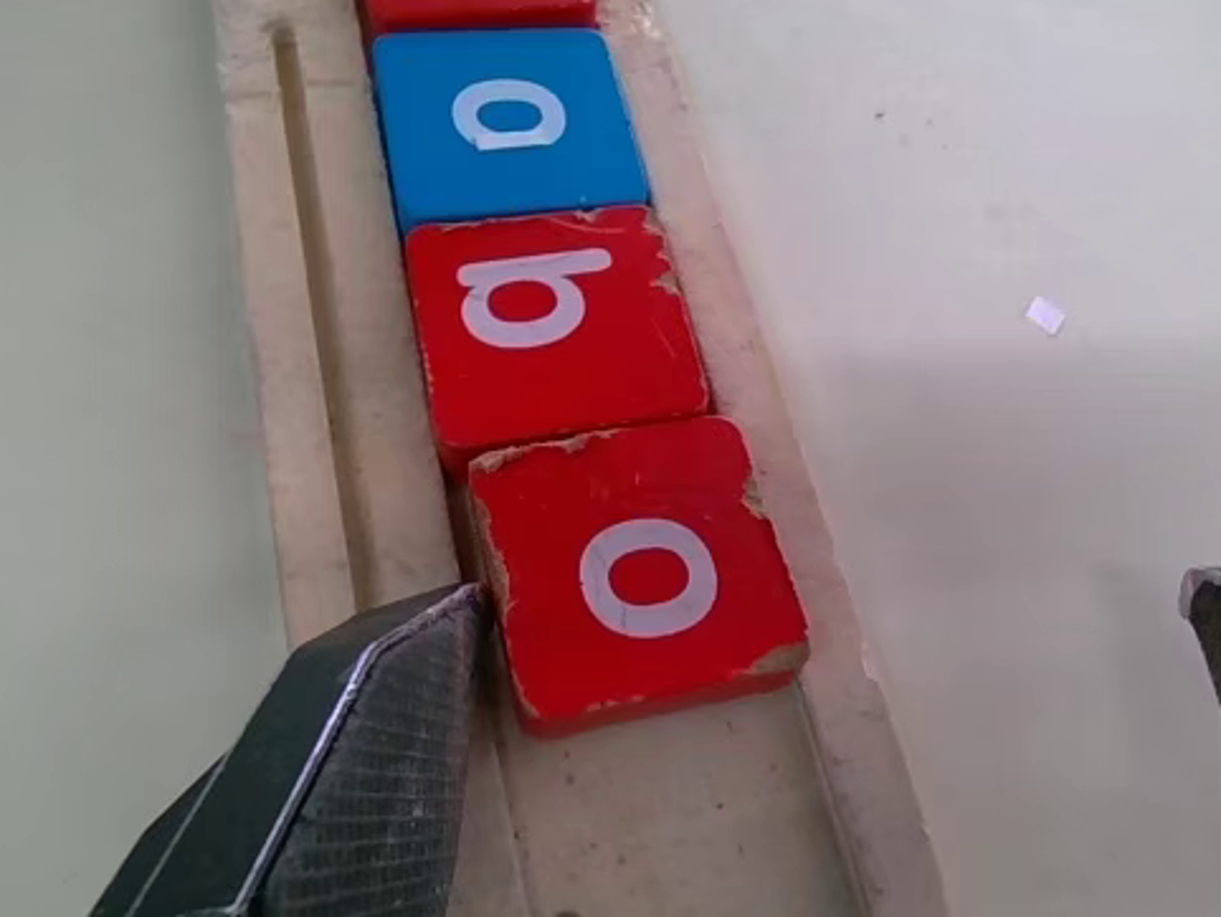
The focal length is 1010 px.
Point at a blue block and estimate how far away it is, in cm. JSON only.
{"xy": [535, 92], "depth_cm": 13.3}
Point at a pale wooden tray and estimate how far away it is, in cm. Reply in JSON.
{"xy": [697, 887], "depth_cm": 10.0}
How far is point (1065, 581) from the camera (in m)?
0.130
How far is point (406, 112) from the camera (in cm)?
12.8
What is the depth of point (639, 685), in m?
0.100
